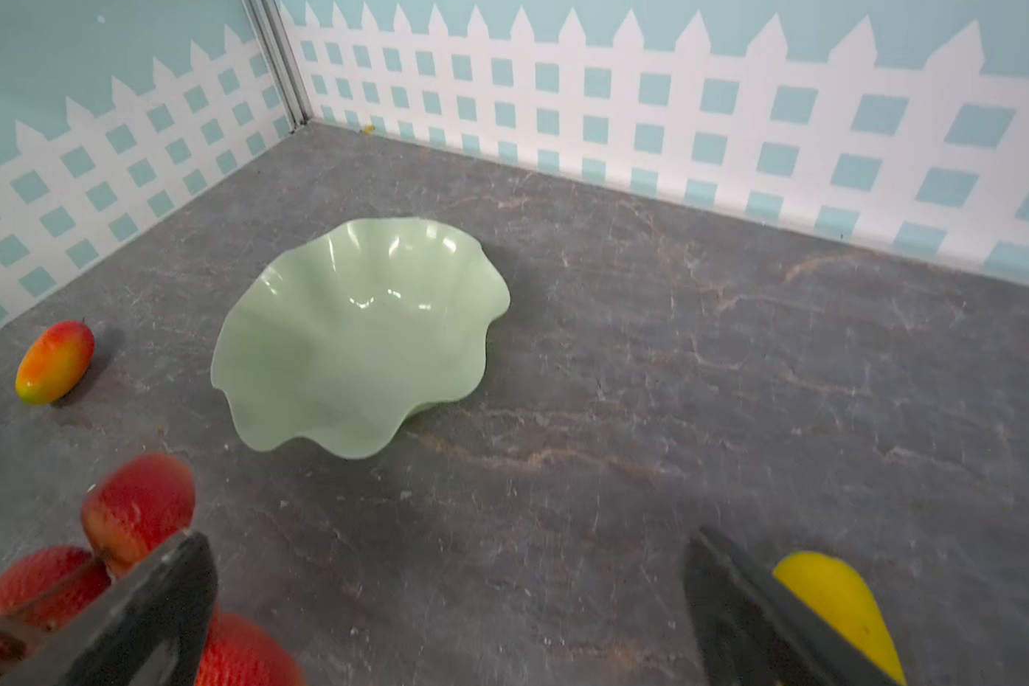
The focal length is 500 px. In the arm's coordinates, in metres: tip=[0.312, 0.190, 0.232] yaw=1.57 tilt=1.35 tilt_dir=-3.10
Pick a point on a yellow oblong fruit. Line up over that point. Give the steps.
Yellow oblong fruit: at (830, 588)
Where the gripper would land: below the picture
Error right in the picture ≈ 0.151 m
Error up in the picture ≈ 0.048 m
Picture right, in the arm's axes = (cos(yaw), sin(yaw)) = (cos(1.57), sin(1.57)) = (0.001, 1.000)
Picture up, in the arm's axes = (-sin(yaw), cos(yaw)) = (-1.000, 0.001)
Move = error right * picture right + error up * picture up = 0.151 * (0.001, 1.000) + 0.048 * (-1.000, 0.001) = (-0.048, 0.151) m
Goal = tip + move = (0.312, 0.190) + (-0.048, 0.151) = (0.264, 0.341) m
Length of the move = sqrt((-0.048)^2 + 0.151^2) = 0.158 m
Already lined up (within 0.02 m)? 0.158 >= 0.02, so no
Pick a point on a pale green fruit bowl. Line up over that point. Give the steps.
Pale green fruit bowl: at (353, 333)
Where the gripper would land: below the picture
Error right in the picture ≈ -0.115 m
Error up in the picture ≈ 0.277 m
Picture right, in the arm's axes = (cos(yaw), sin(yaw)) = (cos(1.57), sin(1.57)) = (0.001, 1.000)
Picture up, in the arm's axes = (-sin(yaw), cos(yaw)) = (-1.000, 0.001)
Move = error right * picture right + error up * picture up = -0.115 * (0.001, 1.000) + 0.277 * (-1.000, 0.001) = (-0.277, -0.115) m
Goal = tip + move = (0.312, 0.190) + (-0.277, -0.115) = (0.035, 0.075) m
Length of the move = sqrt((-0.277)^2 + (-0.115)^2) = 0.300 m
Already lined up (within 0.02 m)? 0.300 >= 0.02, so no
